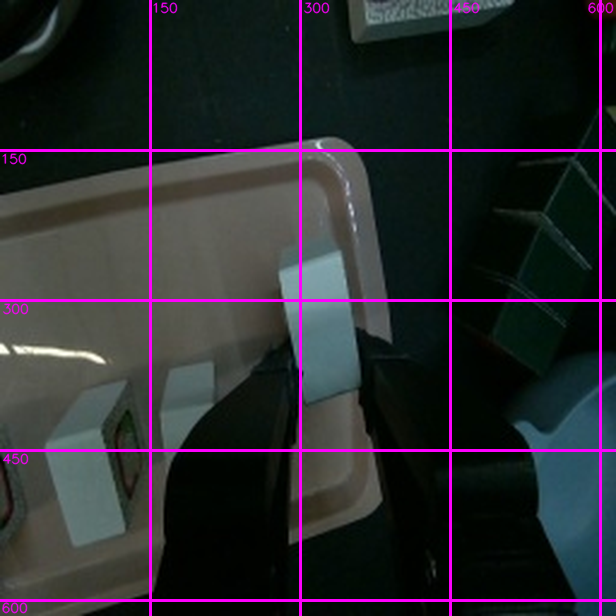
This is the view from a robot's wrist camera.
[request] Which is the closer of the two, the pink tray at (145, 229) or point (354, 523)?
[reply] pink tray at (145, 229)
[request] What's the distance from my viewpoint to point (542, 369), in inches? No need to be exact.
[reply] 7
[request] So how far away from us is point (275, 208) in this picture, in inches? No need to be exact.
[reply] 7
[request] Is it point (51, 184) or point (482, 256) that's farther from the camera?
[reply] point (482, 256)
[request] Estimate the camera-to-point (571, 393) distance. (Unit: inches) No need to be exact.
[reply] 7
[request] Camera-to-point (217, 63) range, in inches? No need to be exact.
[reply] 7
